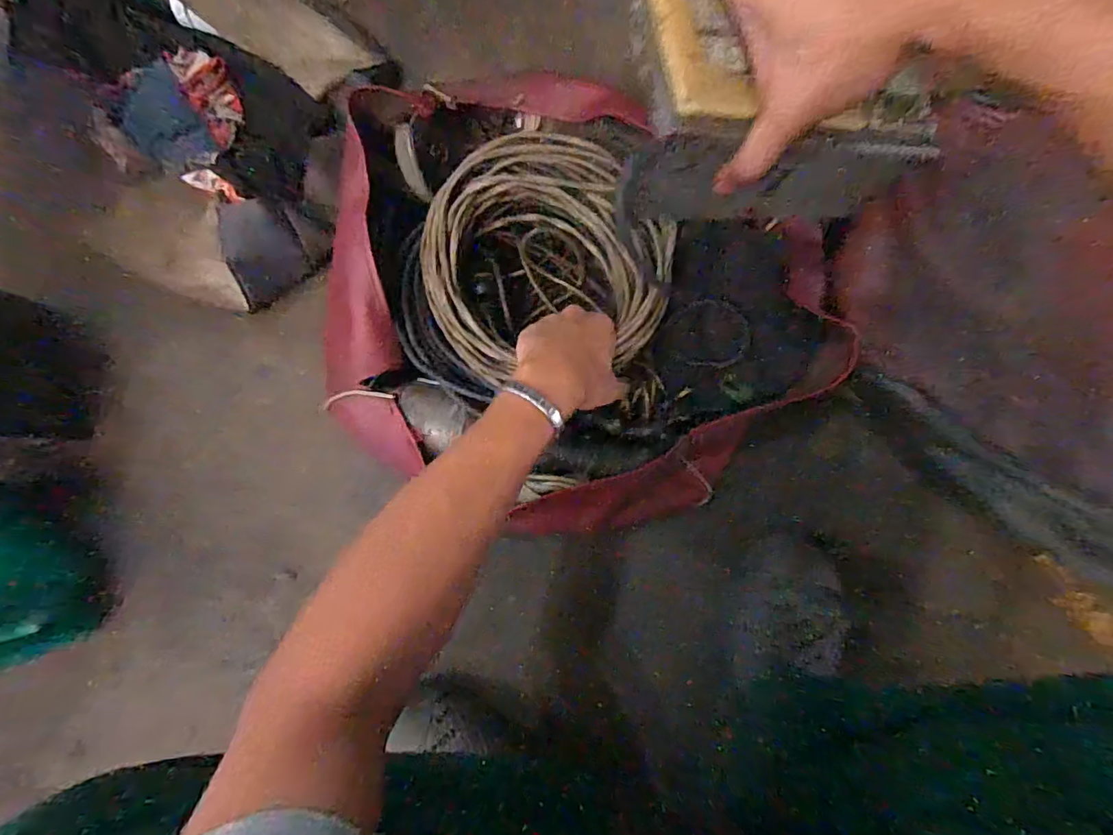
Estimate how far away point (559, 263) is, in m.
0.474
